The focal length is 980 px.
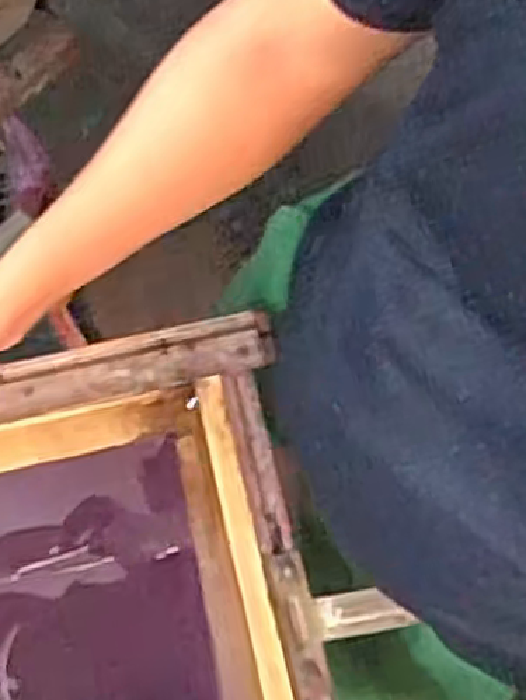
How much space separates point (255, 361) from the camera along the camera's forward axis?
671mm

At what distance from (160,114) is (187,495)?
0.282m

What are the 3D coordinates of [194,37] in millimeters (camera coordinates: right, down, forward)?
(-35, -164, 494)

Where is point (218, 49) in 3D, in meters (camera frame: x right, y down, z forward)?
(-0.022, -0.153, 0.484)

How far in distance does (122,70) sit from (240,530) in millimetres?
999

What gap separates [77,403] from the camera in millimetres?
673

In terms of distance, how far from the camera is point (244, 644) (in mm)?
668

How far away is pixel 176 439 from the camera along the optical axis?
0.683 meters

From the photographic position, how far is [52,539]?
675 millimetres

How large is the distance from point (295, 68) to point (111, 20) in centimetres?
111.3

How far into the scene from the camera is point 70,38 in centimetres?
80.1

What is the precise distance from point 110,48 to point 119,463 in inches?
38.62

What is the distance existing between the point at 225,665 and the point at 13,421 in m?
0.208

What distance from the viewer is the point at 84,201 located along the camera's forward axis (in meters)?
0.528

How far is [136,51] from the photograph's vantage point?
4.886 feet

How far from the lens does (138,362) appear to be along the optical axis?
66.8 centimetres

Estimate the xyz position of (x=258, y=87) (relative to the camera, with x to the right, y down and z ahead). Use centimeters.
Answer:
(-0.2, -13.4, 48.7)
